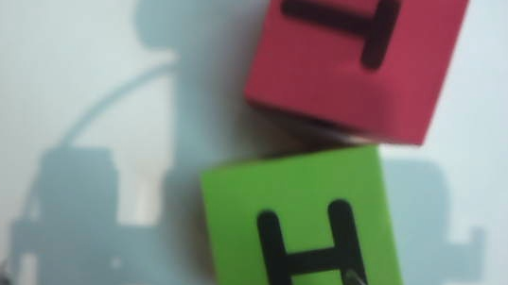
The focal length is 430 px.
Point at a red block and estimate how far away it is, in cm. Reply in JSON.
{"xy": [364, 19], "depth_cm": 11.6}
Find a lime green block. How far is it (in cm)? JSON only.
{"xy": [297, 187], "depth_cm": 12.1}
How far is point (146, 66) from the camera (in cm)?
17.5
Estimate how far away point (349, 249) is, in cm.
11.8
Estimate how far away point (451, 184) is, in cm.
16.1
